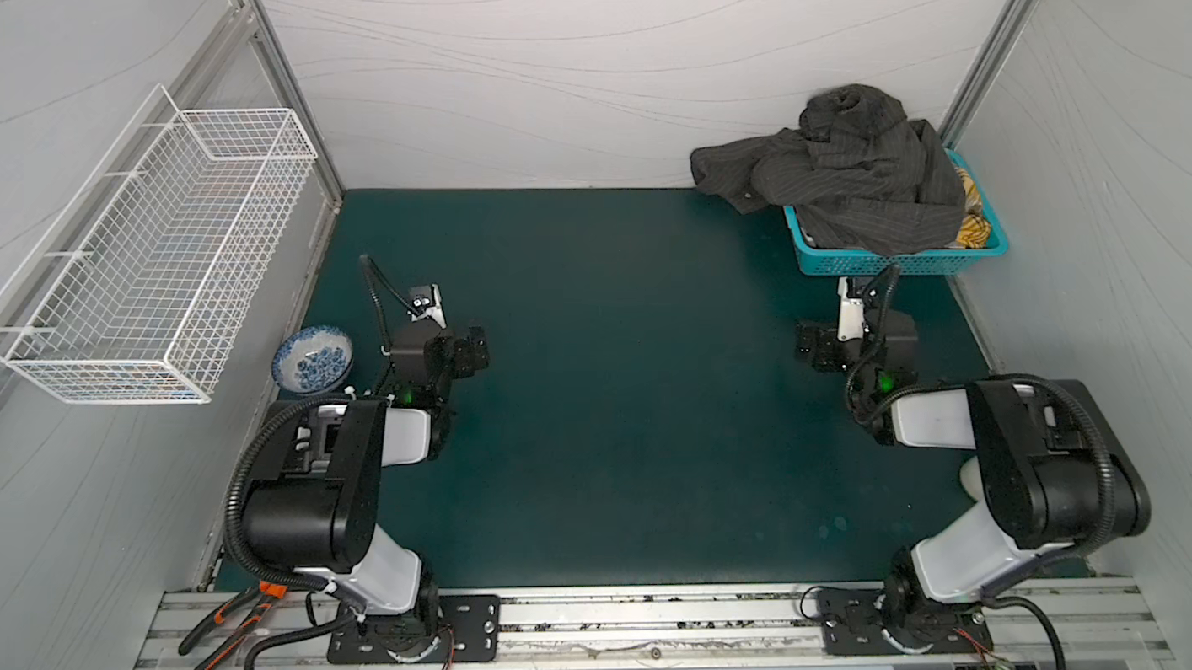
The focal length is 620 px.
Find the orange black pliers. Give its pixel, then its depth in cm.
(232, 639), 72.3 cm
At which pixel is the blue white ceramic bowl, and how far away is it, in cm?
(314, 361), 98.0 cm
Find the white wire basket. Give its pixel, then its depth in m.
(146, 286), 0.698 m
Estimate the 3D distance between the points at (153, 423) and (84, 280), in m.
0.213
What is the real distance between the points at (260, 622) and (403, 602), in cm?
27.2
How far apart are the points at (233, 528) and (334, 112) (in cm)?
86.6
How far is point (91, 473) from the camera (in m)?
0.666
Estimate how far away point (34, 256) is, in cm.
56.9
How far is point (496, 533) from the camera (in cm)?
83.3
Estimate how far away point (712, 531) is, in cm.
83.1
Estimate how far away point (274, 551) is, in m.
0.448
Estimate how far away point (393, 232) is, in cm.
120.0
